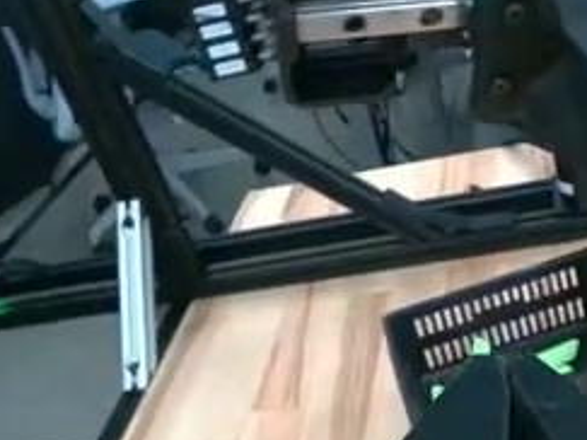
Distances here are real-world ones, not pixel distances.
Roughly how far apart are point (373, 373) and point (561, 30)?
41.1 centimetres

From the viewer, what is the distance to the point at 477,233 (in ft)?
2.065

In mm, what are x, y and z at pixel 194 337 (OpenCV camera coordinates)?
(-79, 98, 678)

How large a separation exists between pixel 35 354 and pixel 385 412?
220.7cm

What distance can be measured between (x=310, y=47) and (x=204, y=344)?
1.576ft

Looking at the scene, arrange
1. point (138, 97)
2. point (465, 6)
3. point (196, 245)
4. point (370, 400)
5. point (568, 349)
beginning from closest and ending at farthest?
1. point (465, 6)
2. point (568, 349)
3. point (370, 400)
4. point (138, 97)
5. point (196, 245)

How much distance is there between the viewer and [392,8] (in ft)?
0.667

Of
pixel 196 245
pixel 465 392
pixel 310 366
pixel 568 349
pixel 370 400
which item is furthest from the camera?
pixel 196 245

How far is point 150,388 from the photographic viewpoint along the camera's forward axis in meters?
0.636

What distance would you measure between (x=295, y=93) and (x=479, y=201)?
0.473 m

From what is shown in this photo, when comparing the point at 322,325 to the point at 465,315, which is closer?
the point at 465,315

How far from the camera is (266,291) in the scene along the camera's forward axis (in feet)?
2.312

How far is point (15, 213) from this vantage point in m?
3.368

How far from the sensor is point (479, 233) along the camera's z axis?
0.629 meters

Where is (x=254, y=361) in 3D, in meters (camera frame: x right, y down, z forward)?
(-0.028, 0.109, 0.622)

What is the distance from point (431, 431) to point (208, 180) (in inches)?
113.94

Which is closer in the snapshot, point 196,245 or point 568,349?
point 568,349

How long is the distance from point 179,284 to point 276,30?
529 mm

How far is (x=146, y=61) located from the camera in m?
0.619

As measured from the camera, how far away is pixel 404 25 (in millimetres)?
206

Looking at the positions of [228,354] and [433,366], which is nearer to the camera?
[433,366]

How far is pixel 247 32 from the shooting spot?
71.77 inches

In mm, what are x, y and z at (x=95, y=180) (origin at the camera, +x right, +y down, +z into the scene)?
(-815, -163, 3571)
